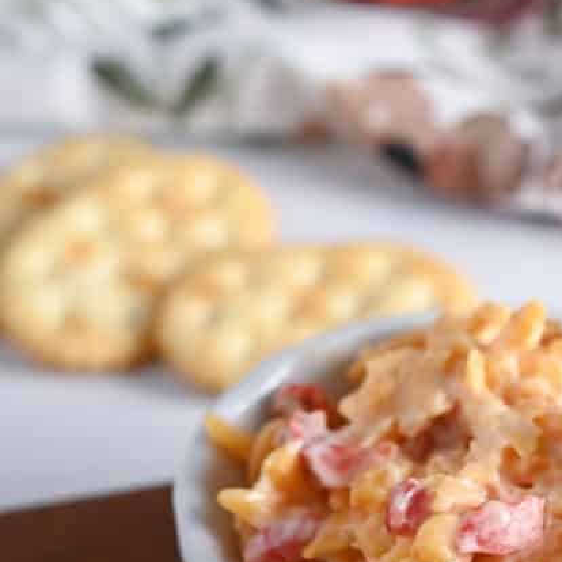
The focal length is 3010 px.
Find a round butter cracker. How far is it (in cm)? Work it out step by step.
Position in the image: (292, 302)
Edge pixels: (156, 331), (454, 268)
Apparent size = sqrt((454 - 156)^2 + (331 - 268)^2) = 305 px
Real size: about 5.0 cm
Depth = focal length * real size / apparent size = 3010 * 5.0 / 305 = 49.3 cm
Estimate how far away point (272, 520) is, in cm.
41.2
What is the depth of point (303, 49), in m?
0.548
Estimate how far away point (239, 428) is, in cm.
42.8
